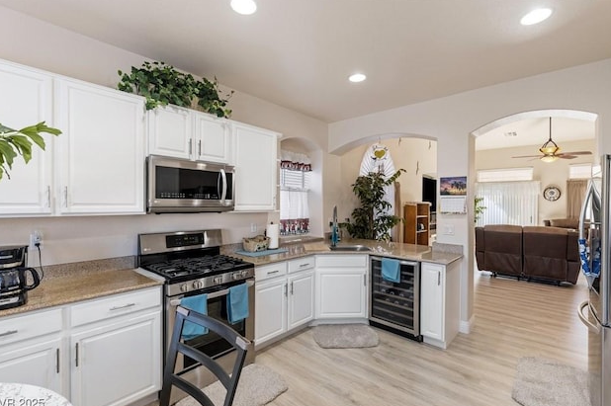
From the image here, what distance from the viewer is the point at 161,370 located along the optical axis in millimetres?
2195

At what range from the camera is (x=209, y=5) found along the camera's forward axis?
196 centimetres

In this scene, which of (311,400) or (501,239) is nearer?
(311,400)

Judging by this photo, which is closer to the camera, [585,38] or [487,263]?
[585,38]

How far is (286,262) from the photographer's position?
3184mm

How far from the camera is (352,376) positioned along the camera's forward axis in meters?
2.59

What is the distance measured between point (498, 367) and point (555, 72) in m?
2.85

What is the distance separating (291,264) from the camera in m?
3.25

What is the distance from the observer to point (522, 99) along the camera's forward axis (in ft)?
10.2

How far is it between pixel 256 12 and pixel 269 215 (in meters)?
2.37

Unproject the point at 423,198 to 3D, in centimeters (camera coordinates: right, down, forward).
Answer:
(296, -12, 755)

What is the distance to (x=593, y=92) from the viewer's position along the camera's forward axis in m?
2.76

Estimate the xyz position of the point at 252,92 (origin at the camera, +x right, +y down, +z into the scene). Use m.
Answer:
(-0.62, -1.29, 3.50)

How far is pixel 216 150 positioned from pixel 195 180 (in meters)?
0.37

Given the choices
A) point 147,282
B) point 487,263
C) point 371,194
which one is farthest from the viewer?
point 487,263

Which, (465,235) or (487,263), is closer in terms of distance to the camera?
(465,235)

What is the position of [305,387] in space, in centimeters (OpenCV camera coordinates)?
(0, 150, 244)

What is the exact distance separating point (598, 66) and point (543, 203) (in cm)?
710

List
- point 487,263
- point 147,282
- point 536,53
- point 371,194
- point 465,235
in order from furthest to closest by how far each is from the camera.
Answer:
point 487,263, point 371,194, point 465,235, point 536,53, point 147,282

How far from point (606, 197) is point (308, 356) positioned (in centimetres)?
260

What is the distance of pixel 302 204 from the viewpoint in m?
4.62

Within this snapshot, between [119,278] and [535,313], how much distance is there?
192 inches

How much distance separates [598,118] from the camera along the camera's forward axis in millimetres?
2752
